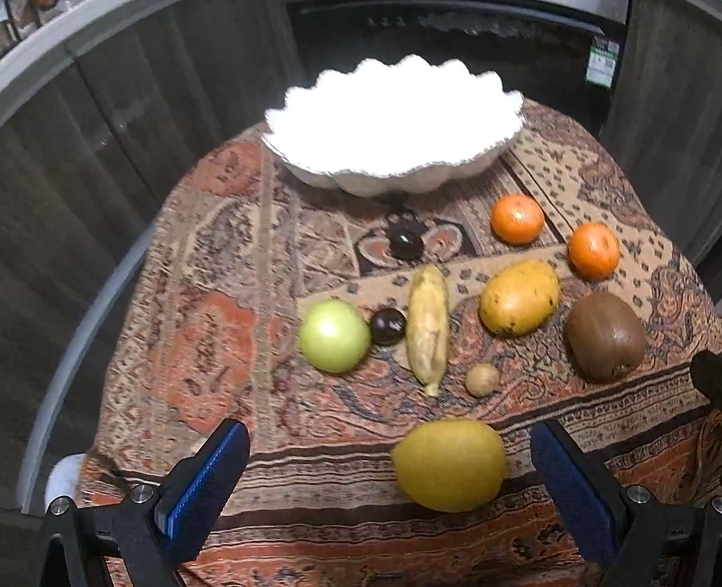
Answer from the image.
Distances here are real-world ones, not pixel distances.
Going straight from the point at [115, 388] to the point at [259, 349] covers 0.167 m.
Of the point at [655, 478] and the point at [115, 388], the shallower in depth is the point at [655, 478].
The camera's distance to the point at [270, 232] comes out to 0.338 m.
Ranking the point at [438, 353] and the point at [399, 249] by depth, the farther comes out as the point at [399, 249].
